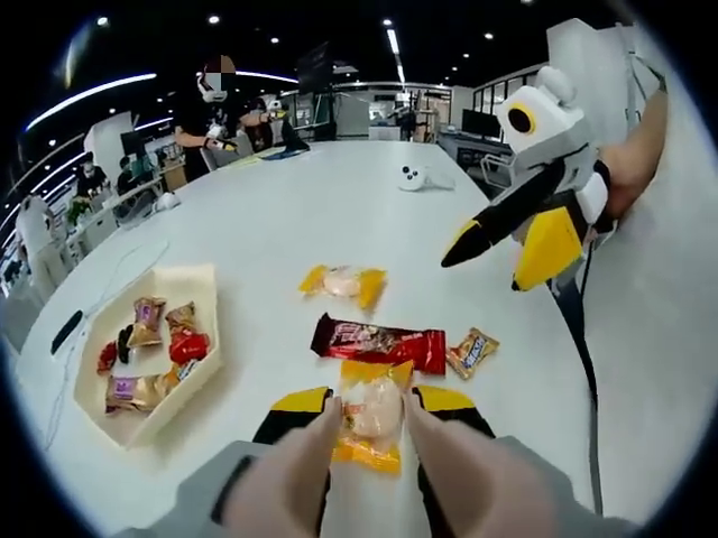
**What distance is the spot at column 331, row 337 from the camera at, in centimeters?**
16.1 centimeters.

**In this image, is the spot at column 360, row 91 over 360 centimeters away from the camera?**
Yes.

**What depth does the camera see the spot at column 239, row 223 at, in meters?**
0.357 meters.

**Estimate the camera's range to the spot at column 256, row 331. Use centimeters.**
17.9 centimeters.

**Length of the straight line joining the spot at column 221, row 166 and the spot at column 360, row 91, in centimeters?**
546.3 centimeters.

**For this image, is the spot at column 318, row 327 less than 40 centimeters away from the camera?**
Yes.

